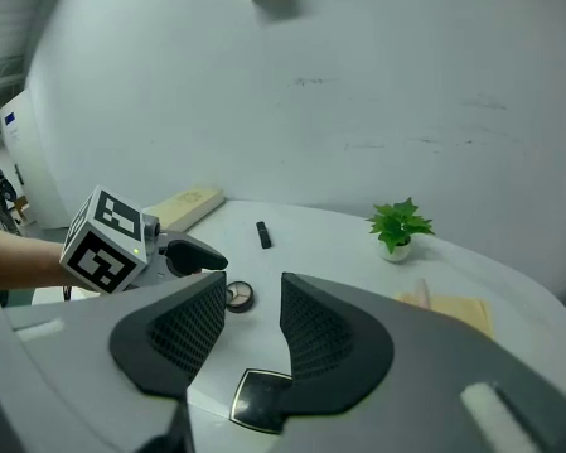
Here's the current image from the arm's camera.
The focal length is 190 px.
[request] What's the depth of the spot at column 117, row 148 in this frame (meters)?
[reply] 0.617 meters
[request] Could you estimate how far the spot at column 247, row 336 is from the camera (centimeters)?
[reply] 25.7 centimeters
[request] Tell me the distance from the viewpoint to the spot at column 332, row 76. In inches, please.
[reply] 12.8 inches
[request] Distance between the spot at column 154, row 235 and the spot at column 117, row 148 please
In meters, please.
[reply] 0.801 meters
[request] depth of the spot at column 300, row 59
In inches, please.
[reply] 12.4 inches
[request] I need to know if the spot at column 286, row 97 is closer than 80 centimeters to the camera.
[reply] yes
